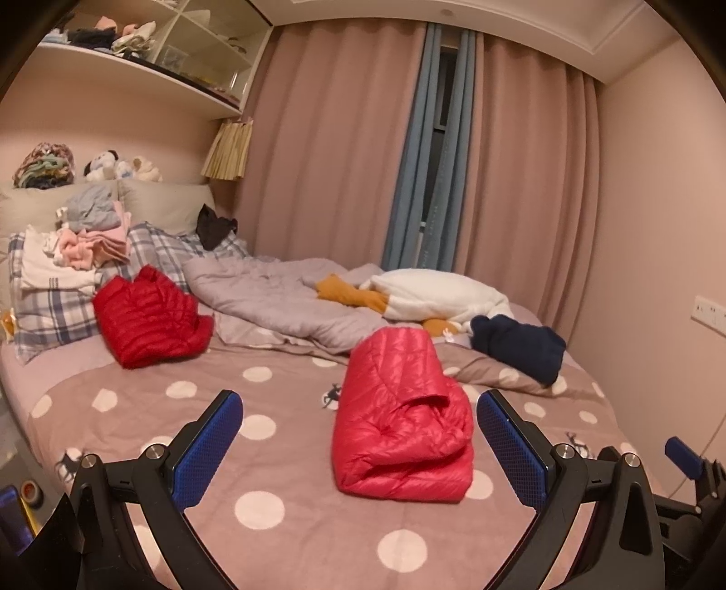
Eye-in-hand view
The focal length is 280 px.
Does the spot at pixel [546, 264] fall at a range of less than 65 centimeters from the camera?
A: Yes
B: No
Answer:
B
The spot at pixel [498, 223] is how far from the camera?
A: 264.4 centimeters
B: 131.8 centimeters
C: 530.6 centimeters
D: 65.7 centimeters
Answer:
B
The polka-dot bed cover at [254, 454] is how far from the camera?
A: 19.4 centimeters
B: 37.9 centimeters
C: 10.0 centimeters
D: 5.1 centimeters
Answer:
B
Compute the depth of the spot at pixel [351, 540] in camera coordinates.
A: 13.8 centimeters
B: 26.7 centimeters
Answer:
B
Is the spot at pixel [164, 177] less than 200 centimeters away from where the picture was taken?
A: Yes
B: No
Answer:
A
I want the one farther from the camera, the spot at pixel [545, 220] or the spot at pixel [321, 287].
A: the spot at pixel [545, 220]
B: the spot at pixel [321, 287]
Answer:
A
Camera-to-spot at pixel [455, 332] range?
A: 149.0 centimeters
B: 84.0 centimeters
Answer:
B
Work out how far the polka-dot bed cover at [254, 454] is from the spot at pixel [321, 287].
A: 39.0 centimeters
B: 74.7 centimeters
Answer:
B
